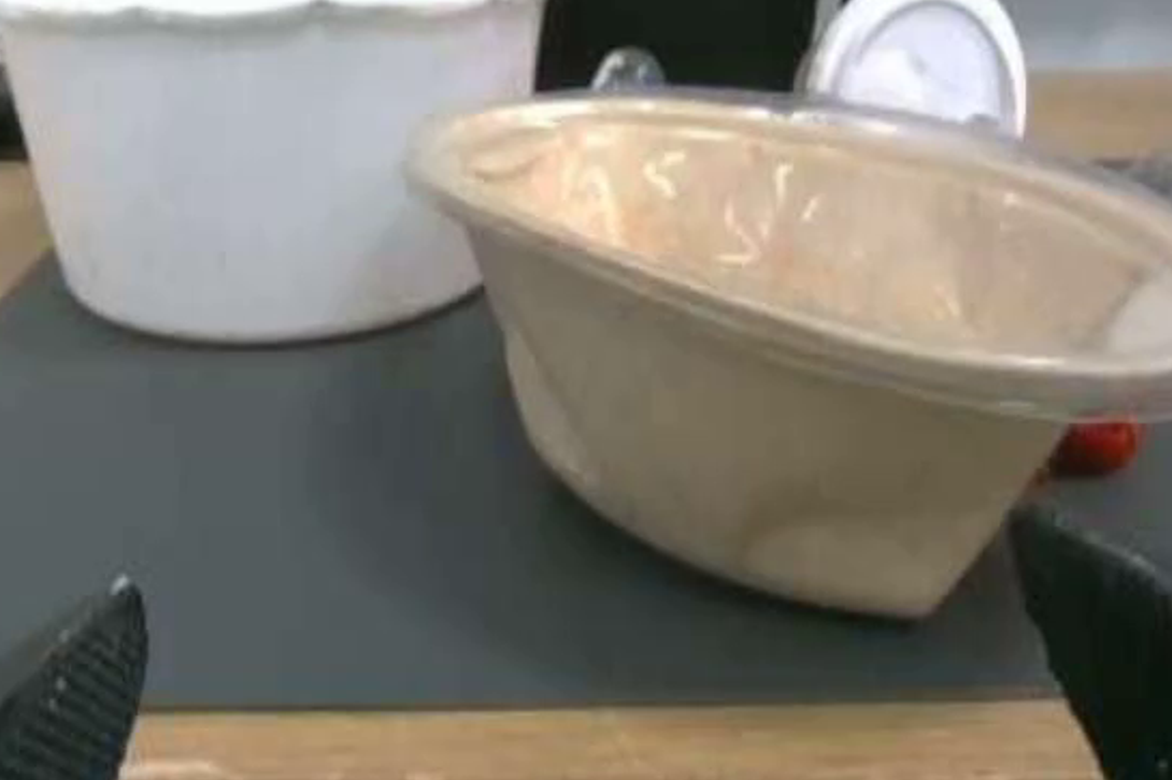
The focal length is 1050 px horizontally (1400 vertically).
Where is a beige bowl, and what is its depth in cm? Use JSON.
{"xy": [831, 396], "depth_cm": 20.3}
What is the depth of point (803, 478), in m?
0.219
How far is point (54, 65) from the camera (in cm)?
34.4
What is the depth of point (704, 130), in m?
0.336
